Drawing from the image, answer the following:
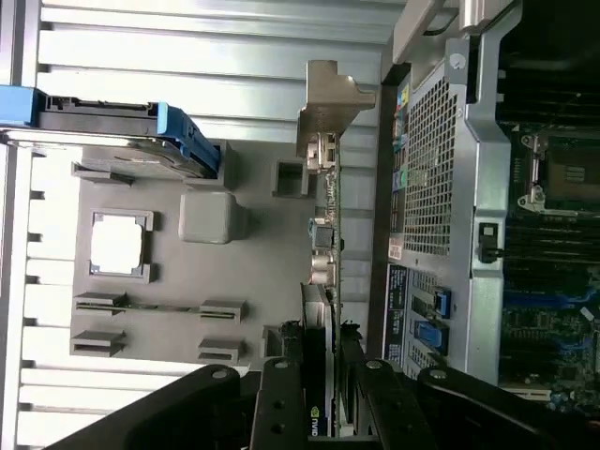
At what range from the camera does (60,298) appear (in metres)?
0.35

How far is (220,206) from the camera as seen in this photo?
200 mm

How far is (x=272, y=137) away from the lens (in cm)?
34.6

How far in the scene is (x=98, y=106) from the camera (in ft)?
0.63

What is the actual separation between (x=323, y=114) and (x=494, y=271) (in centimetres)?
11.6

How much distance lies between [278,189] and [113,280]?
0.17 m

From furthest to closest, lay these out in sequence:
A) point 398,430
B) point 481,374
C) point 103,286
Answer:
point 103,286 → point 481,374 → point 398,430

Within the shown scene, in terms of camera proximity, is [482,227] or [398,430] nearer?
[398,430]

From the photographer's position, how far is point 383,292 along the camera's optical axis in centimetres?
33.1

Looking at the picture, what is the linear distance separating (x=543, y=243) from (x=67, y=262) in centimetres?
43.9

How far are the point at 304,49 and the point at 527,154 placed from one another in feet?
0.74

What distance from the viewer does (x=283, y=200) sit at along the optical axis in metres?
0.34

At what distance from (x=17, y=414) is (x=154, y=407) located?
1.233 feet

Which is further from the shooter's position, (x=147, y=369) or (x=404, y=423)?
(x=147, y=369)

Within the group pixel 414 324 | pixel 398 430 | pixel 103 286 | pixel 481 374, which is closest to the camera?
pixel 398 430

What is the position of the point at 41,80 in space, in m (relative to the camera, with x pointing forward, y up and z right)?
(0.348, 0.143, -0.245)

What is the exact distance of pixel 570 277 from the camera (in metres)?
0.33

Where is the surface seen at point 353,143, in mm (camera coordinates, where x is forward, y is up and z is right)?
(346, 80, 51)

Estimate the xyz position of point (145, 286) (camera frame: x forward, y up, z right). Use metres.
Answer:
(0.338, -0.052, -0.141)

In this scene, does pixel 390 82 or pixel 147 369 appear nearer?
pixel 390 82

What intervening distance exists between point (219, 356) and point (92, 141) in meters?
0.21

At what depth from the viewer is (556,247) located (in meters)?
0.33

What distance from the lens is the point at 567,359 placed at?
1.085ft
